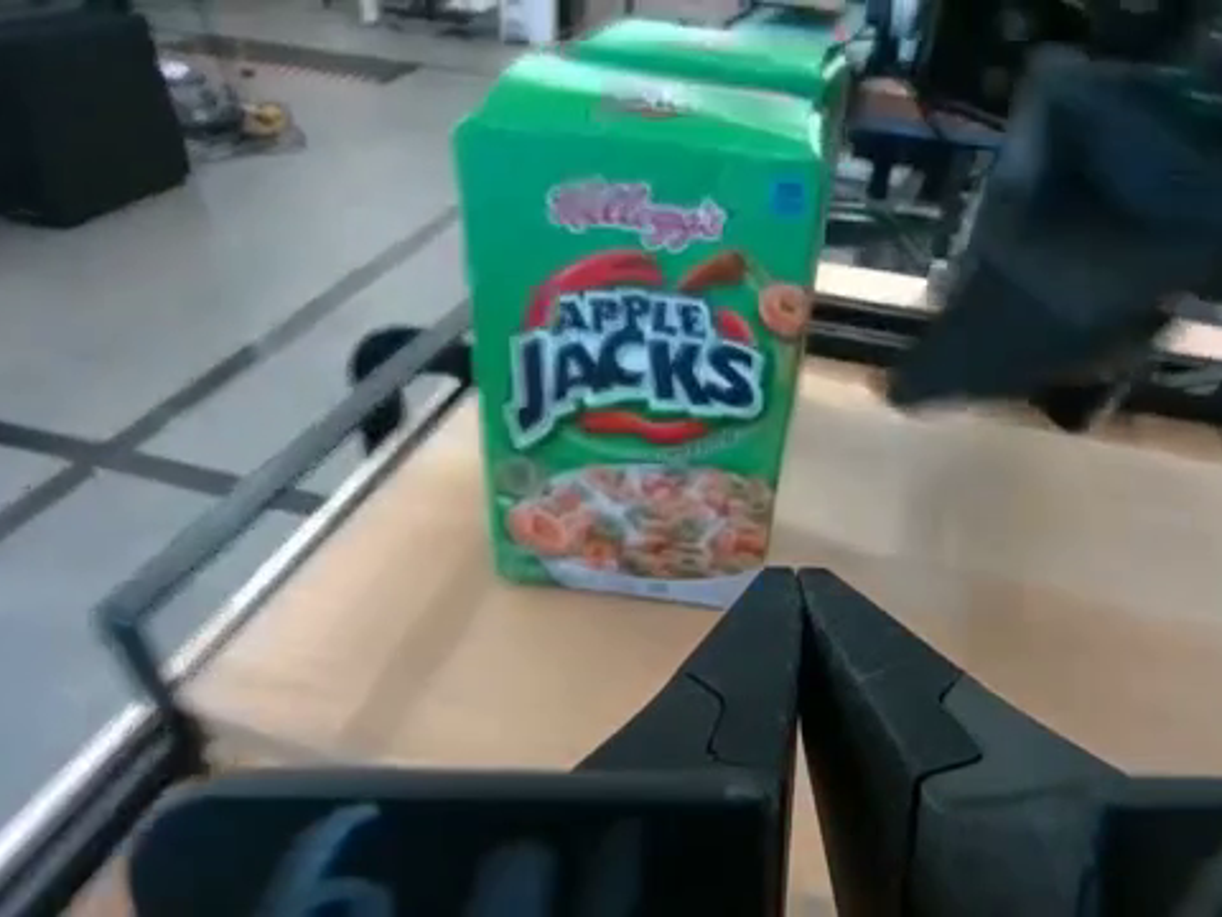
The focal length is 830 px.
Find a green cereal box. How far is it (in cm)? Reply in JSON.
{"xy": [647, 179], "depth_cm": 17.2}
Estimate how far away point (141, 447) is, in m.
1.826
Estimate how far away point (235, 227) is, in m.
2.823
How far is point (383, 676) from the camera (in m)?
0.197
